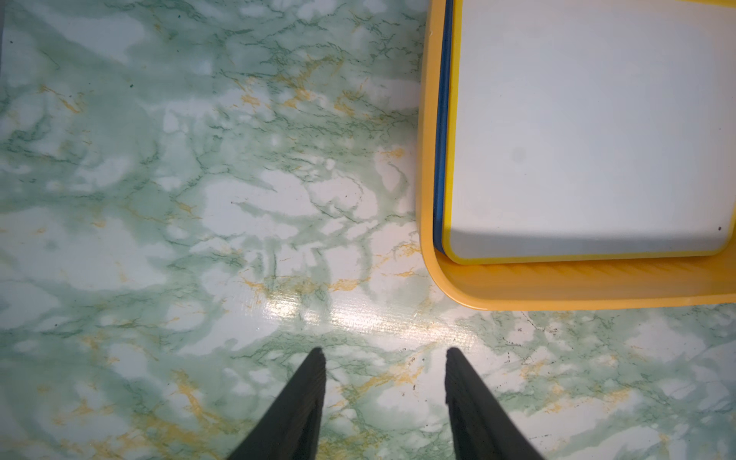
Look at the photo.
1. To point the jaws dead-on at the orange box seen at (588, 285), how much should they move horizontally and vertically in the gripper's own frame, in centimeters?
right: 16.3 centimeters, then down: 4.8 centimeters
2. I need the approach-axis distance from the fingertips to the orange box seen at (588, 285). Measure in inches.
3.7 inches
